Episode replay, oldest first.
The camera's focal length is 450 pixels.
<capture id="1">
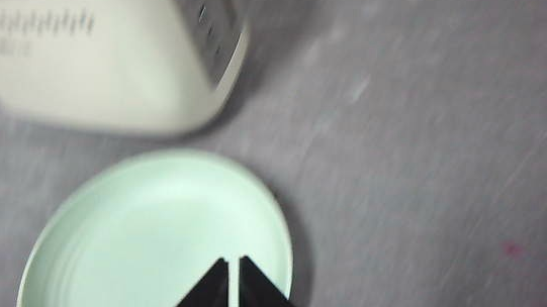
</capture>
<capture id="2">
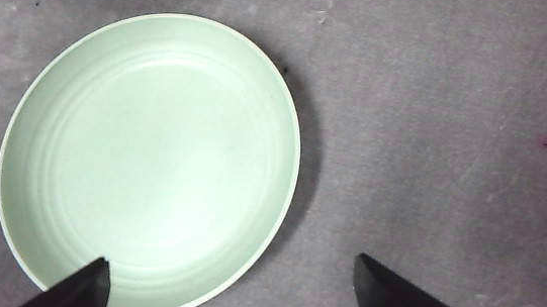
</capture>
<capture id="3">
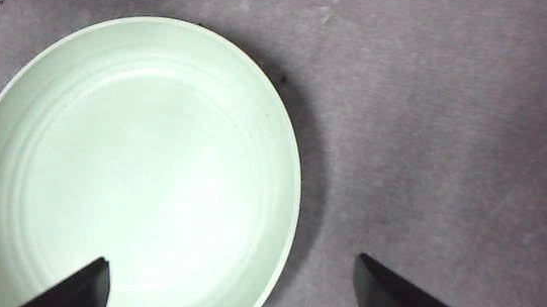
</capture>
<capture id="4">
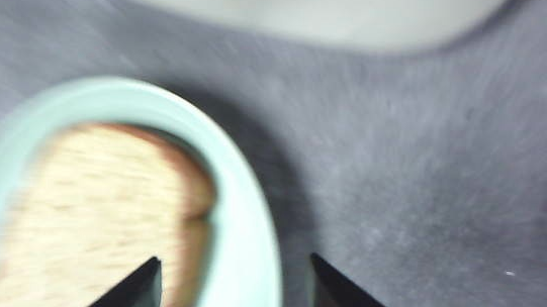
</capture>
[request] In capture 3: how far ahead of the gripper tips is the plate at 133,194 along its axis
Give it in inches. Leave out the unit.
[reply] 5.5
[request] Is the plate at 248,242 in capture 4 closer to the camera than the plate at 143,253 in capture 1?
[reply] Yep
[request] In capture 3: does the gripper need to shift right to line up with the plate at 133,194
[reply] Nope
